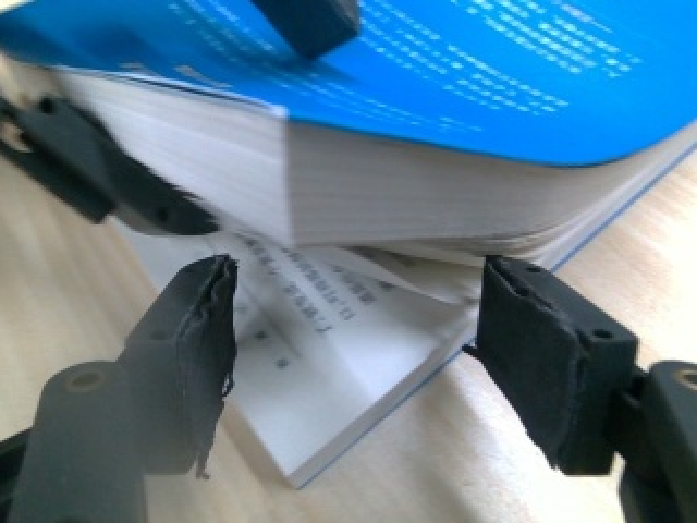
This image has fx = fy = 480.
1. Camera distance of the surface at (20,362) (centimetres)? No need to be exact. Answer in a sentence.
Along the camera's viewing axis, the surface at (20,362) is 12 cm out.
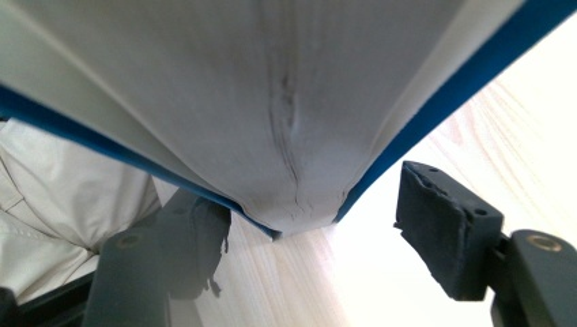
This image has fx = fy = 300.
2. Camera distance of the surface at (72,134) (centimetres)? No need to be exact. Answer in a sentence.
Along the camera's viewing axis, the surface at (72,134) is 4 cm out.
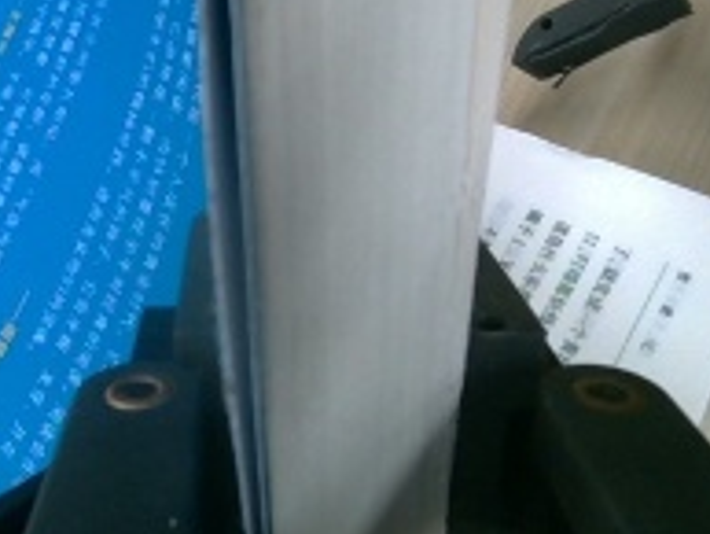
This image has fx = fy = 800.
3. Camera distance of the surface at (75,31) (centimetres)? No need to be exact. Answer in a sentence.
Along the camera's viewing axis, the surface at (75,31) is 23 cm out.
